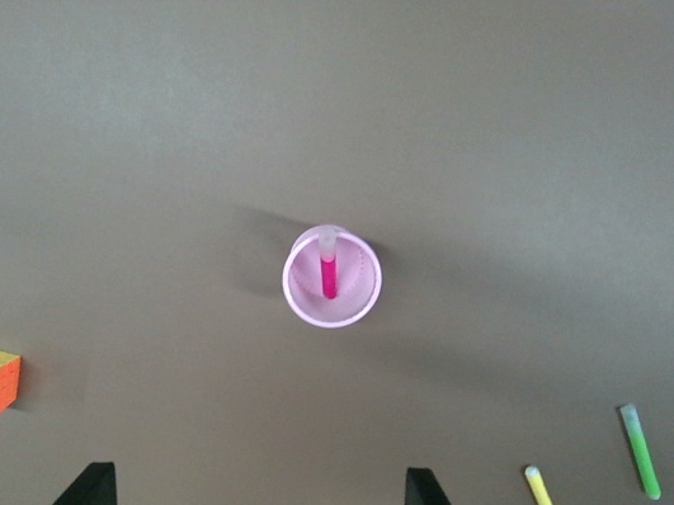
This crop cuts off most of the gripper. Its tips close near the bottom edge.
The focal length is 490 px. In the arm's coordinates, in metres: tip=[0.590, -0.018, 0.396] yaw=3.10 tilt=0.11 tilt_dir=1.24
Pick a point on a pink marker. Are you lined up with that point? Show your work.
Pink marker: at (329, 234)
Spot straight below the gripper: (293, 296)
Gap right in the picture ≈ 0.035 m
Gap up in the picture ≈ 0.073 m
Picture right, in the arm's axes = (cos(yaw), sin(yaw)) = (cos(3.10), sin(3.10)) = (-0.999, 0.042)
Picture up, in the arm's axes = (-sin(yaw), cos(yaw)) = (-0.042, -0.999)
Move = gap right × picture right + gap up × picture up = 0.035 × (-0.999, 0.042) + 0.073 × (-0.042, -0.999) = (-0.038, -0.071) m
New position = tip + move = (0.590, -0.018) + (-0.038, -0.071) = (0.552, -0.089) m
Distance to move = √((-0.038)² + (-0.071)²) = 0.081 m
Lined up (within 0.02 m)? 0.081 ≥ 0.02, so no
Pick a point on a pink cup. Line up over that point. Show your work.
Pink cup: at (303, 305)
Spot straight below the gripper: (293, 296)
Gap right in the picture ≈ 0.011 m
Gap up in the picture ≈ 0.001 m
Picture right, in the arm's axes = (cos(yaw), sin(yaw)) = (cos(3.10), sin(3.10)) = (-0.999, 0.042)
Picture up, in the arm's axes = (-sin(yaw), cos(yaw)) = (-0.042, -0.999)
Move = gap right × picture right + gap up × picture up = 0.011 × (-0.999, 0.042) + 0.001 × (-0.042, -0.999) = (-0.011, -0.001) m
New position = tip + move = (0.590, -0.018) + (-0.011, -0.001) = (0.579, -0.019) m
Distance to move = √((-0.011)² + (-0.001)²) = 0.011 m
Lined up before moving (within 0.02 m)? 0.011 < 0.02, so yes
